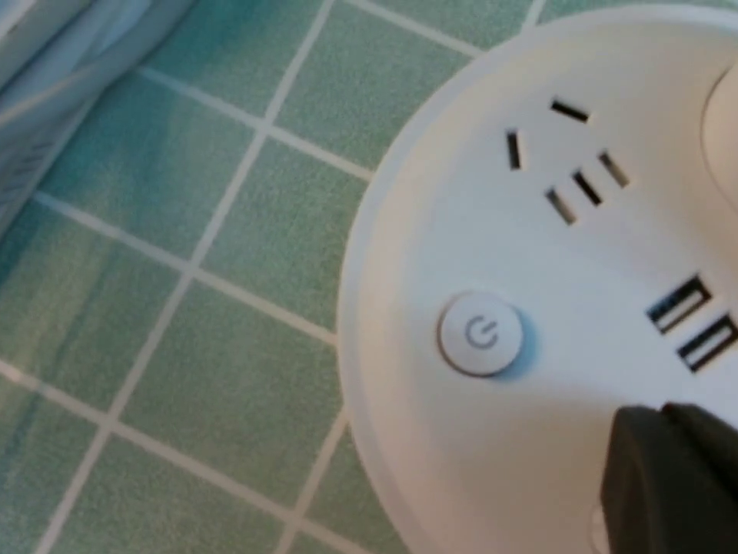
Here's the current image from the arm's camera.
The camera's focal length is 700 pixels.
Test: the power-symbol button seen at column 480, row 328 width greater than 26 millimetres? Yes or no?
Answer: No
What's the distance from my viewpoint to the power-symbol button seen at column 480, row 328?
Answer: Approximately 0.124 metres.
